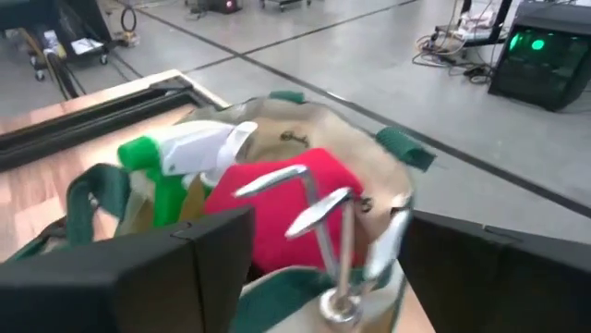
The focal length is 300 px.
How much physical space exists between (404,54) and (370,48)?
0.364m

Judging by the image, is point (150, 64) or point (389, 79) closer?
point (389, 79)

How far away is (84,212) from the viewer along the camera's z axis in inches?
6.17

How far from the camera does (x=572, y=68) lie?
6.450 feet

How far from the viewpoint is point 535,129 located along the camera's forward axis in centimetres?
194.1

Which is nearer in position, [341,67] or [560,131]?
[560,131]

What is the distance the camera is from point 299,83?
2.595 meters

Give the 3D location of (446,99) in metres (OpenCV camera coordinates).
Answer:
(1.145, -0.526, 2.280)

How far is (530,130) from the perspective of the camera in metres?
1.925

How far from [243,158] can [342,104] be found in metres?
2.200

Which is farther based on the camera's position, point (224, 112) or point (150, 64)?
point (150, 64)

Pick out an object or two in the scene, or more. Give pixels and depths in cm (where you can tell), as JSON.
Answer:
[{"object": "red gloves", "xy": [295, 208]}, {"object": "green spray bottle", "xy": [180, 161], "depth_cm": 15.6}, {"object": "rake", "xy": [323, 217]}]

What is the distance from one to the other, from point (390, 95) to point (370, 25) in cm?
183.4

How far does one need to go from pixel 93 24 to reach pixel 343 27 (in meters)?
2.840

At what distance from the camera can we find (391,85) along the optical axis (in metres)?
2.499

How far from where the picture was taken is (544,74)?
2077mm

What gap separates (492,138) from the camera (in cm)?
188.3

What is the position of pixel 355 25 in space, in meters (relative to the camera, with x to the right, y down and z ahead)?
(0.743, -1.807, 3.787)
